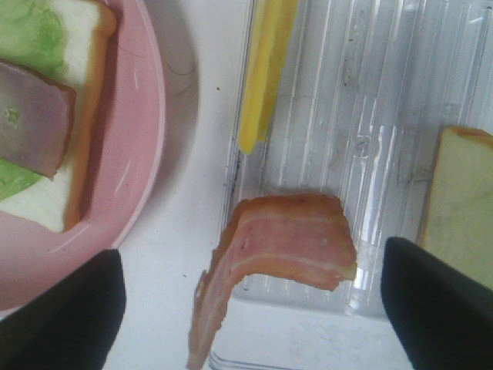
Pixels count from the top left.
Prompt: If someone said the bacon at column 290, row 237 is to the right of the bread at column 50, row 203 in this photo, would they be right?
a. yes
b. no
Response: a

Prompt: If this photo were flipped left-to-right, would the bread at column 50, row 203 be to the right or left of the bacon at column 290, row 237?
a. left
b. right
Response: b

